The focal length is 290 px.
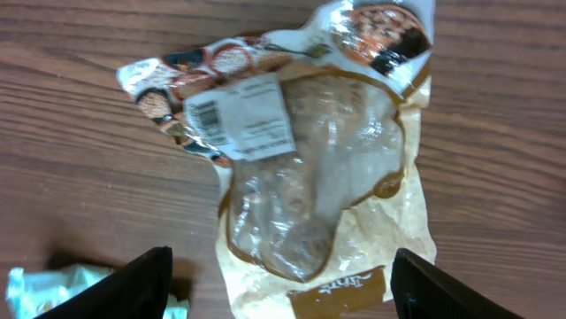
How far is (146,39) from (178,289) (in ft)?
0.64

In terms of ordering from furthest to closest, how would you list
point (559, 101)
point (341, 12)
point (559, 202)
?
point (559, 202)
point (559, 101)
point (341, 12)

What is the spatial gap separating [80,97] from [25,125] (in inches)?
1.82

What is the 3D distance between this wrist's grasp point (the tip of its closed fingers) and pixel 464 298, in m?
0.05

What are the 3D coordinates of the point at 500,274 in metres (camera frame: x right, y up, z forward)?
(0.173, -0.091, 0.222)

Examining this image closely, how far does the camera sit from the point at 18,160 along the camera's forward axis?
196 millimetres

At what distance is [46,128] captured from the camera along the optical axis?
7.28 inches

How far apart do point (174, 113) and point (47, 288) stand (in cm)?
16.6

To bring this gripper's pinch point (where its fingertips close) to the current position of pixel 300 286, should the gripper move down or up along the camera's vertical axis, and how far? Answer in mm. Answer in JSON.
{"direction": "down", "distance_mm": 49}

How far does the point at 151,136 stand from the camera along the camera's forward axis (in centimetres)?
18.5

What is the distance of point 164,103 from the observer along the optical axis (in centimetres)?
14.7

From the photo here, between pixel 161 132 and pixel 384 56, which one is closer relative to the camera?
pixel 384 56

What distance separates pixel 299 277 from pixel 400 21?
15.4 cm

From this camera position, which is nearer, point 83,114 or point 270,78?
point 270,78

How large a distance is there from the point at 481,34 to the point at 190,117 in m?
0.16

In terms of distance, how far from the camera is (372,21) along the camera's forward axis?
13.2 cm

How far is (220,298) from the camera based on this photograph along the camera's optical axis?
24.3 cm

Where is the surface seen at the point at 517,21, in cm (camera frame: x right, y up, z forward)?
(12.6, 7.2, 15.1)

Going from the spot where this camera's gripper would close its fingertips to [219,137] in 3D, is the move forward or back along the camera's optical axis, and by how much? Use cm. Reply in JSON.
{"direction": "forward", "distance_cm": 5.4}

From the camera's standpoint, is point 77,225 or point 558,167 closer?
point 558,167

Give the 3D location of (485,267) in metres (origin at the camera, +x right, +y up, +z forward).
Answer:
(0.159, -0.084, 0.220)

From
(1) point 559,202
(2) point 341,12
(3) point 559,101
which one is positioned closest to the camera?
(2) point 341,12

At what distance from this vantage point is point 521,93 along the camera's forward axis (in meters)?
0.17

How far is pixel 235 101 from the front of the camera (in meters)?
0.14

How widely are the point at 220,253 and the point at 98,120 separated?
117 millimetres

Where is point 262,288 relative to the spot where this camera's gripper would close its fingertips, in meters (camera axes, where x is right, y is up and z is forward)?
(-0.012, -0.052, 0.097)

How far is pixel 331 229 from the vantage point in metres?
0.18
